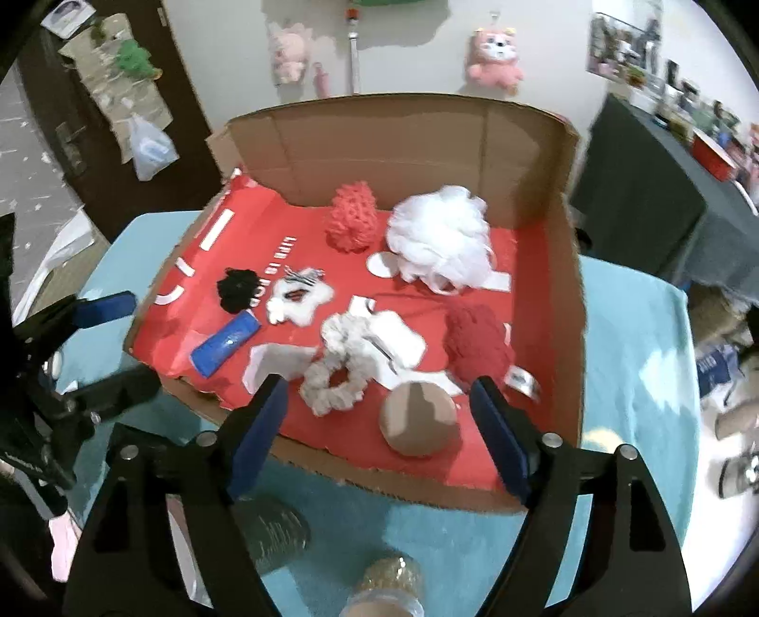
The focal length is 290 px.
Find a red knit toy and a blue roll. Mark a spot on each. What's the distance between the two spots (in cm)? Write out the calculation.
Red knit toy: at (351, 226), depth ≈ 25.4 cm
Blue roll: at (219, 345), depth ≈ 23.7 cm
Gap across the image ≈ 16.1 cm
Depth gap = 25.4 - 23.7 = 1.7 cm
Distance = √(gap across the image² + depth gap²) = √(16.1² + 1.7²) = 16.2 cm
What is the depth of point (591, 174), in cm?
80.4
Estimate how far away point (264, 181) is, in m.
0.329
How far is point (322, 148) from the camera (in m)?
0.273
